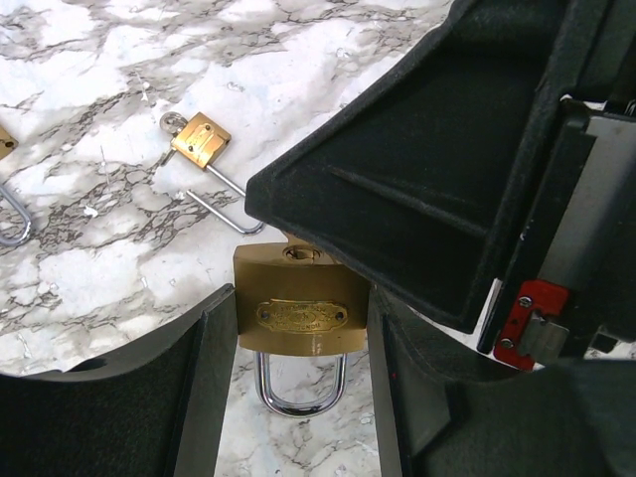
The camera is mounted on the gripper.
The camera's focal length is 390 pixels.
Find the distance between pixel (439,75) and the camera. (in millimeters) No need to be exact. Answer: 86 mm
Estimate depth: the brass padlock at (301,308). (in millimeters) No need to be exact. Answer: 133 mm
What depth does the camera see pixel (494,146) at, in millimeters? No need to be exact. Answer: 84 mm
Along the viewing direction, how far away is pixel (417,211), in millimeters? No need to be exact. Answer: 98 mm
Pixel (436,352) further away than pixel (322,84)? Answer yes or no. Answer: no
